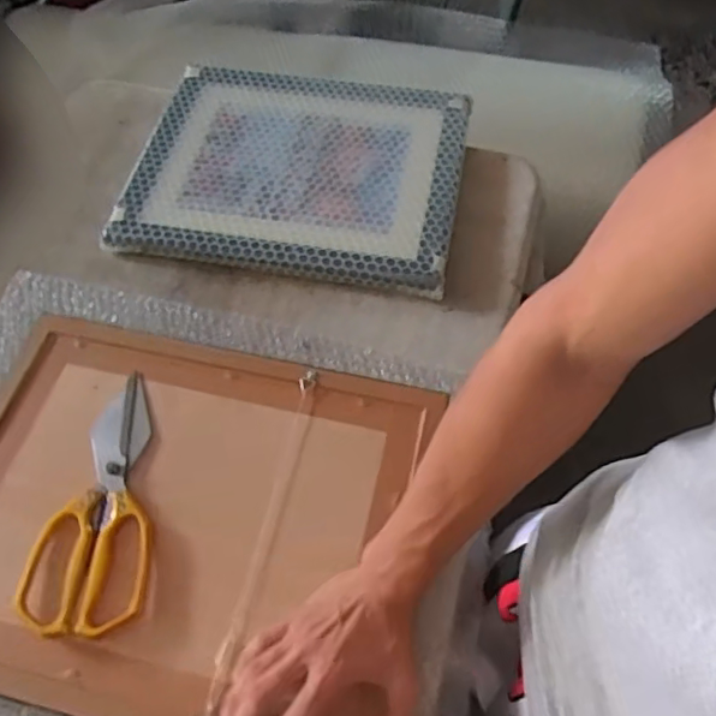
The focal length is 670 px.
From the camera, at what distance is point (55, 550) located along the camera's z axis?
1.759ft

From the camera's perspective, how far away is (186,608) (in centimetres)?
51.9

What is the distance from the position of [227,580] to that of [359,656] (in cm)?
12.9

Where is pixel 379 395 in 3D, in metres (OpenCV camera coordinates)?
(0.019, 0.035, 0.612)

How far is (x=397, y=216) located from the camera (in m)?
0.714

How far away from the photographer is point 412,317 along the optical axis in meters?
0.673

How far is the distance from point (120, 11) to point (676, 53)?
6.112 ft

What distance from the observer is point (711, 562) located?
0.264 metres

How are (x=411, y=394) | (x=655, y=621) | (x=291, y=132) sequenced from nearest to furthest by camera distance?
(x=655, y=621), (x=411, y=394), (x=291, y=132)

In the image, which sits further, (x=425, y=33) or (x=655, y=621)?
(x=425, y=33)

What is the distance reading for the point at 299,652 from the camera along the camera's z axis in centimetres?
45.8

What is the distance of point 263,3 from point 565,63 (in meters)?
0.501

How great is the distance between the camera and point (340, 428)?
597 millimetres

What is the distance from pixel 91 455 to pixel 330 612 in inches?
10.29

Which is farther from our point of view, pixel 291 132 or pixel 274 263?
pixel 291 132

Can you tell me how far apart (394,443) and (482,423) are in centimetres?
19.5

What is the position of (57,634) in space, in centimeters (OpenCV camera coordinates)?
(-22.7, 20.9, 50.4)

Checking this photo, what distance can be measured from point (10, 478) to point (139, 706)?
9.22 inches

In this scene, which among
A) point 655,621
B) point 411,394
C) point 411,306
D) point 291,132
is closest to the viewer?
point 655,621

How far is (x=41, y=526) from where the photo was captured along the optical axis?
564 mm

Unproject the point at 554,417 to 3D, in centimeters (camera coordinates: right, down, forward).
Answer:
(11.2, 3.4, 38.3)

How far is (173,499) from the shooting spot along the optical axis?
22.05 inches

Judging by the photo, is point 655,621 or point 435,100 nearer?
point 655,621
